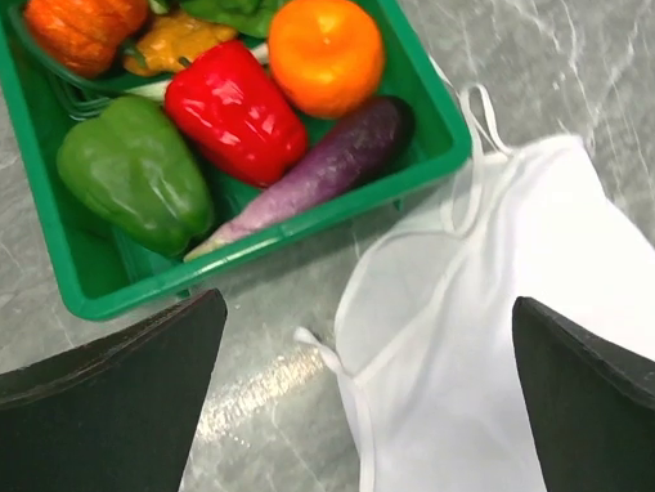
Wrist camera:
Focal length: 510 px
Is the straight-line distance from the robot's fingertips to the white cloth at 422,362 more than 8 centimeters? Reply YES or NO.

YES.

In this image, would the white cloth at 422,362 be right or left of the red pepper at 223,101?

Right.

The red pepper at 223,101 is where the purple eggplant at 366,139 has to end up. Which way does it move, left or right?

Left.

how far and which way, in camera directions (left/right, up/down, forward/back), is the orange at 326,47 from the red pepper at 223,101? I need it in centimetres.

Right 5.9 centimeters; up 4.0 centimeters; forward 1.9 centimeters.

